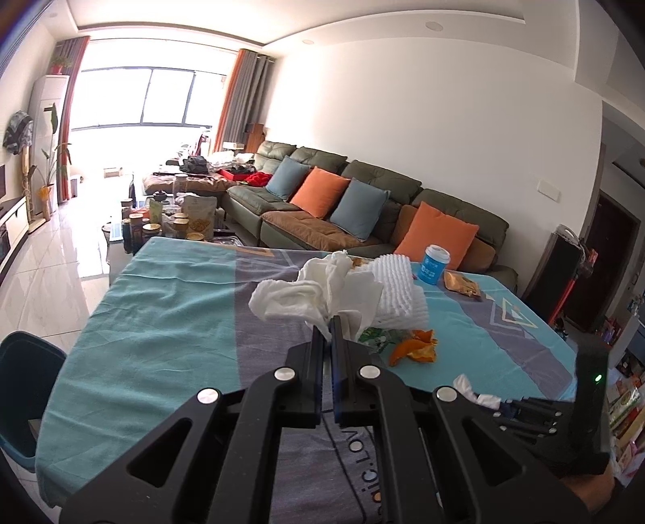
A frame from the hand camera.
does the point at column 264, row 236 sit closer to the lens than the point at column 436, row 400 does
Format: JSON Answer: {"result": false}
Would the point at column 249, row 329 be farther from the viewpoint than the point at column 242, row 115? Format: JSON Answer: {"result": false}
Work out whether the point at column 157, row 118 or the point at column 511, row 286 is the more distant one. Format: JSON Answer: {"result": "point at column 157, row 118"}
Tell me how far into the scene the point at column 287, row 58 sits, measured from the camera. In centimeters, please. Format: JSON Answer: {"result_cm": 284}
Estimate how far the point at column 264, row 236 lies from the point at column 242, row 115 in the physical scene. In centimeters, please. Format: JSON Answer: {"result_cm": 261}
